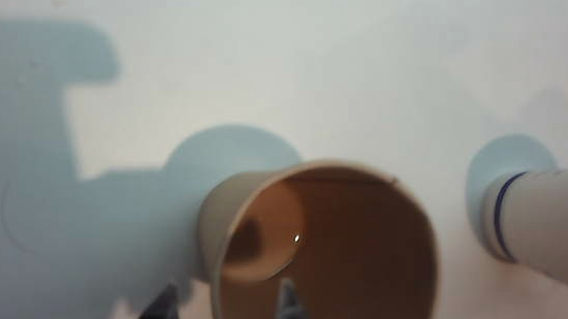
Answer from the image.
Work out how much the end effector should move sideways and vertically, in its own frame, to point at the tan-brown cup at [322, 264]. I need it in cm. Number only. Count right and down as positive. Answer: (3.0, 7.9)
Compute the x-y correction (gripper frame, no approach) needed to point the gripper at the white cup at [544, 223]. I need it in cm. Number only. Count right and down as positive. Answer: (14.0, 7.8)
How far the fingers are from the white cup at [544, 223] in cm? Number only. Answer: 19.6
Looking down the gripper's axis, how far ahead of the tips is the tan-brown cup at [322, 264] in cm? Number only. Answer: 8.6
